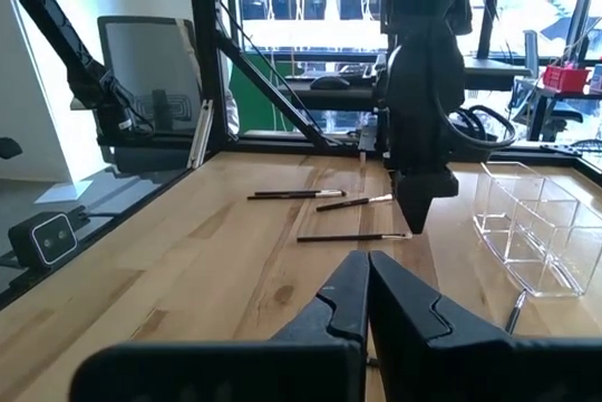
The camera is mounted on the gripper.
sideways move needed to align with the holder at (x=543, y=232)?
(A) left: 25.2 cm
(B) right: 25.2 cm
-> (B) right: 25.2 cm
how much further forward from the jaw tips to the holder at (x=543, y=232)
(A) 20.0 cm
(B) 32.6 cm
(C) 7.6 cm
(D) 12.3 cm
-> (B) 32.6 cm
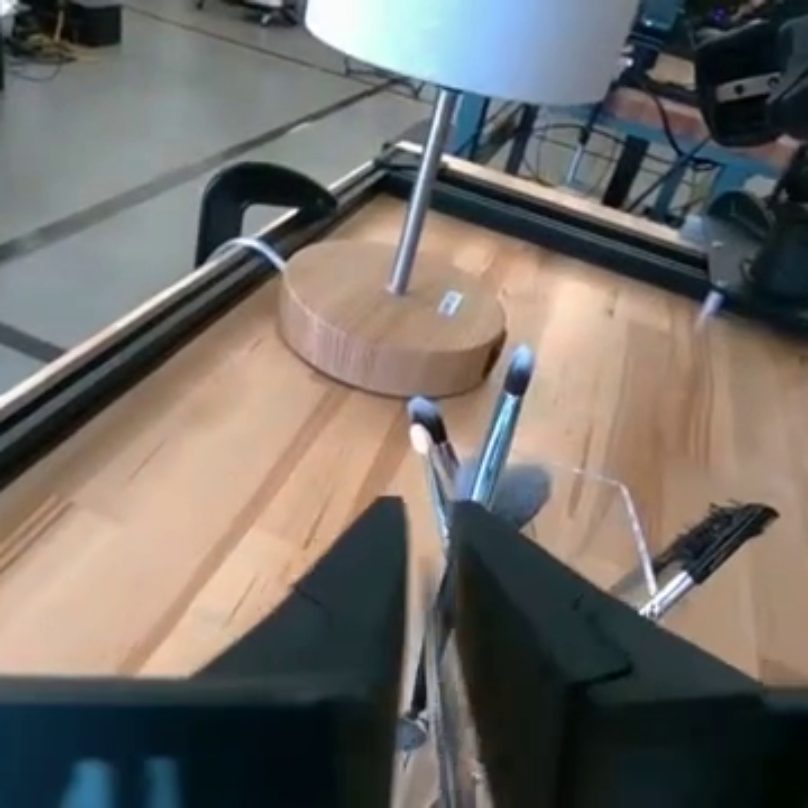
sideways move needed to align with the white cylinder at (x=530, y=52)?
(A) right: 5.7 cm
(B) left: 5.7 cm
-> (A) right: 5.7 cm
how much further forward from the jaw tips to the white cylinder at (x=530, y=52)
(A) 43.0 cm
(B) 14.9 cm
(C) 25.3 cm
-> (C) 25.3 cm
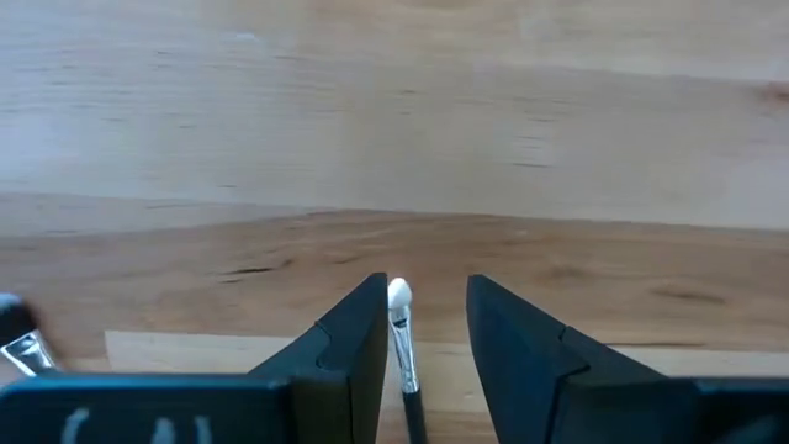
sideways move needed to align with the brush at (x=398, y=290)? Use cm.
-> Left: 1.0 cm
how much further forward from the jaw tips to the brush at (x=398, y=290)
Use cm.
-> 1.7 cm
